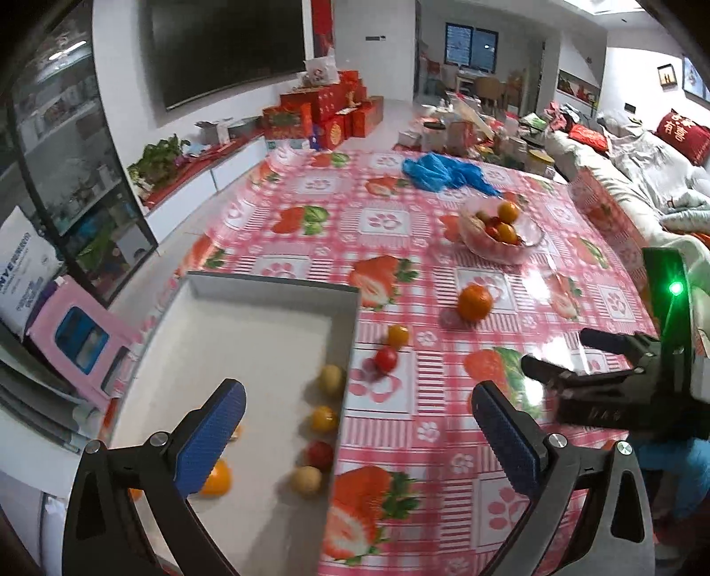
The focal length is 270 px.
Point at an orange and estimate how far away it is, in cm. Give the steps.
Location: (475, 302)
Endpoints: (464, 286), (484, 319)
Apparent size = √((484 - 464)² + (319 - 286)²) = 39 px
Real size ≈ 3.9 cm
Depth = focal length · real size / apparent size = 270 · 3.9 / 39 = 27.0 cm
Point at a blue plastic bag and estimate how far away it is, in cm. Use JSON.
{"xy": [443, 173], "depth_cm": 46.2}
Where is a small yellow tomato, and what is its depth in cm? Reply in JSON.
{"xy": [398, 335], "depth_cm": 24.9}
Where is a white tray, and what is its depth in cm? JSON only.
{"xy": [249, 346], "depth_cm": 25.8}
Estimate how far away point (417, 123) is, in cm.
102.7
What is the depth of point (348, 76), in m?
1.98
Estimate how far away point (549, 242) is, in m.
0.37
